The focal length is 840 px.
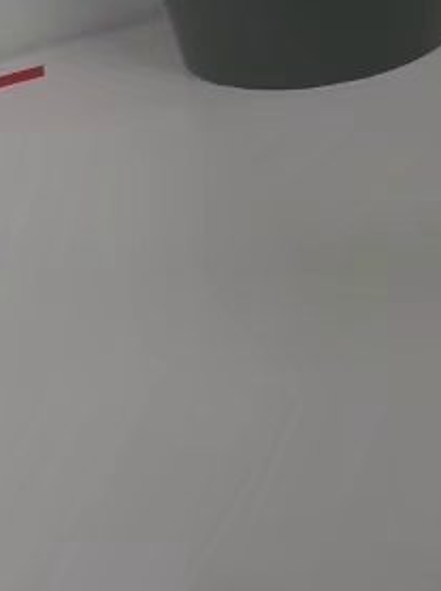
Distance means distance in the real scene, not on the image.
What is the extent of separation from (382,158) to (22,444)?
0.197 m

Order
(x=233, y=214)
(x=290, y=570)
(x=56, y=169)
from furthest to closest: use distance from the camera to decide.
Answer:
(x=56, y=169) > (x=233, y=214) > (x=290, y=570)

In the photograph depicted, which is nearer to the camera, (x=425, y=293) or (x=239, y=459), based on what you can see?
(x=239, y=459)

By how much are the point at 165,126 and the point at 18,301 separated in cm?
14.7

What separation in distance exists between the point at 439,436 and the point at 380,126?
19.6 centimetres

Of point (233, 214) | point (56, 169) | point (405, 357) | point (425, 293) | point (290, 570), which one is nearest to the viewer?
point (290, 570)

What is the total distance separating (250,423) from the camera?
24.4cm

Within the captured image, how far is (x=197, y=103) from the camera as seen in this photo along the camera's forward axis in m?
0.449

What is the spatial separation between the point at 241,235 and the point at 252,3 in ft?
0.471

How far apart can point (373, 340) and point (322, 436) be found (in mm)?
45

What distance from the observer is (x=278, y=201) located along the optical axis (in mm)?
350

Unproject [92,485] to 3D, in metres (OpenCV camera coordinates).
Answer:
(-0.037, 0.054, 0.235)

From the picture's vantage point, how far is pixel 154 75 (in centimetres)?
49.2

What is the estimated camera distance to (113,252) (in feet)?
1.114

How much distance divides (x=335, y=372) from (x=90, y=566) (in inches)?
3.75

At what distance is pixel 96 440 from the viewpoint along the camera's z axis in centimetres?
25.0

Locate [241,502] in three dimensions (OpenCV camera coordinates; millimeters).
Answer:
(6, 55, 219)

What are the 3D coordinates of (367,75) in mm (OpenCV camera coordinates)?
(73, -108, 436)

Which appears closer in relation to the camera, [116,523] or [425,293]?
[116,523]

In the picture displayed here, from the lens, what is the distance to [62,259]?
342 millimetres

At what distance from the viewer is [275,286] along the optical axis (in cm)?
30.0

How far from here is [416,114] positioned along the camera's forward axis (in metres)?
0.391

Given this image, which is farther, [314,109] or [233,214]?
[314,109]
